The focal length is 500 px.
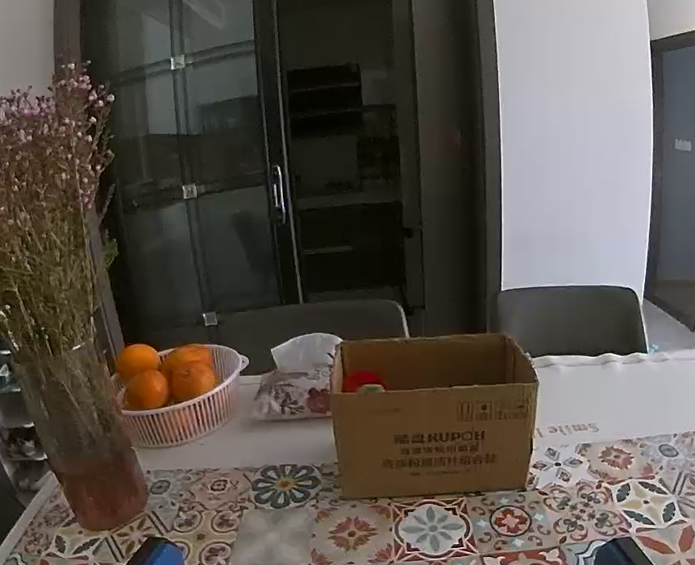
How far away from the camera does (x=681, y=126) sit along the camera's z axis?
298.1cm

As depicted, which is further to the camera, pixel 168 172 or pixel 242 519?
pixel 168 172

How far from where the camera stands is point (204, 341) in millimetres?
1961

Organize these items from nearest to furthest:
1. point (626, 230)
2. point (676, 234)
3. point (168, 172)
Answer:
point (626, 230)
point (168, 172)
point (676, 234)

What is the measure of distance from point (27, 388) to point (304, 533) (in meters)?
0.374

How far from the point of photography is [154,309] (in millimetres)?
1931

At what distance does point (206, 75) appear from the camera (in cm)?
168.4

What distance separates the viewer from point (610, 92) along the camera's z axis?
1.516 metres

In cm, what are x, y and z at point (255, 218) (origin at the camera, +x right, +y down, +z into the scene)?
(-33.7, -24.7, 181.7)

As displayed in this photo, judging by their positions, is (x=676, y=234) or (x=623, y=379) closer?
(x=623, y=379)

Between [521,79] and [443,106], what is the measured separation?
348 millimetres

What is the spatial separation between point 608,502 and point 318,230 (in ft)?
5.660

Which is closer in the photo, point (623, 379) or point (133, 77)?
point (623, 379)

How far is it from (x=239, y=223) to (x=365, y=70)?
782mm

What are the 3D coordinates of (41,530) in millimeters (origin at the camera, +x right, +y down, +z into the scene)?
(-444, 314, 536)

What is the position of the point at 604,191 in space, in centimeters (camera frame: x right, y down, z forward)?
(90.6, -37.4, 161.3)

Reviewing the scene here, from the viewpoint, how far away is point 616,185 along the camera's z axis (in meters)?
1.606

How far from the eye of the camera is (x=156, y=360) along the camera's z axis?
831mm

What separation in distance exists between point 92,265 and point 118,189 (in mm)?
1455

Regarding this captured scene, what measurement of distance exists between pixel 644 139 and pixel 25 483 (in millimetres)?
2955

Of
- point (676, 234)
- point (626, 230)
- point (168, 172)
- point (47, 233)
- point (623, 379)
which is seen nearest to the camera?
point (47, 233)

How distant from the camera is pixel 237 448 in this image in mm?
704

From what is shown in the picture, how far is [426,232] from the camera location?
193.1 centimetres
